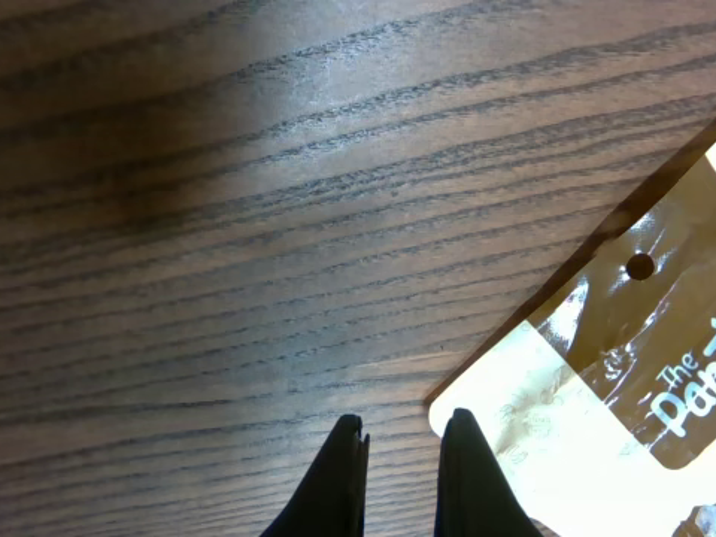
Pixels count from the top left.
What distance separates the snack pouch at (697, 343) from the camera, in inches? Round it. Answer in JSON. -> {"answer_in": 6}
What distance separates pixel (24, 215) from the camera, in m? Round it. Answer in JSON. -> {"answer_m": 0.11}
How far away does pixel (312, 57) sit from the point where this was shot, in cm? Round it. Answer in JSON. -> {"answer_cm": 11}
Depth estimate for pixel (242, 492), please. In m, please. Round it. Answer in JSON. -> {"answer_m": 0.15}
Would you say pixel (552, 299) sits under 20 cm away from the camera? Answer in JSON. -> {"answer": true}
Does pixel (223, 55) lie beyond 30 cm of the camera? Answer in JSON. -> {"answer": false}
